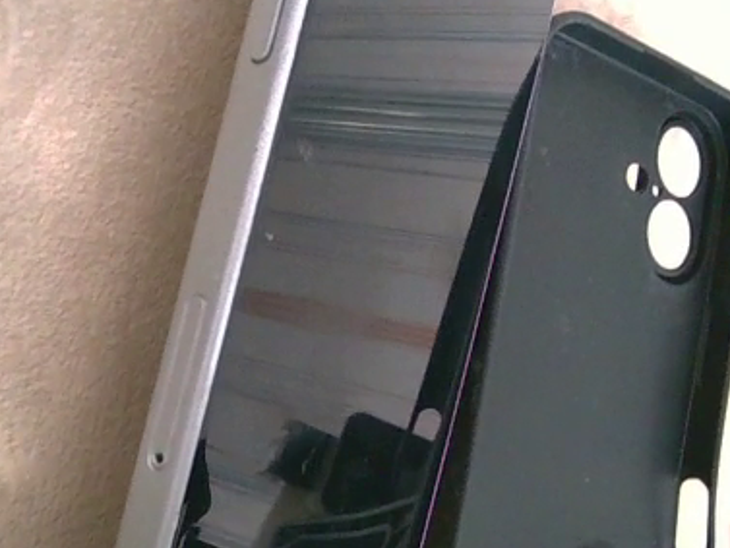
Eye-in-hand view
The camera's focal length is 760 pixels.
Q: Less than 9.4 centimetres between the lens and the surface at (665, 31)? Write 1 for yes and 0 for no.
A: 0
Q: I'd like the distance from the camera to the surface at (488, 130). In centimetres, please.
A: The depth is 13 centimetres.
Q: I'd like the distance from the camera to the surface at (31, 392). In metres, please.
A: Depth: 0.08 metres.
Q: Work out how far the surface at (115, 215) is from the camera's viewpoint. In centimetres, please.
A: That's 9 centimetres.
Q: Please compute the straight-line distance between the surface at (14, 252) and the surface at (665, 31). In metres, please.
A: Around 0.20 metres.
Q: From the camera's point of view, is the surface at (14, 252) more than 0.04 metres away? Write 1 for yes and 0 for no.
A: 1
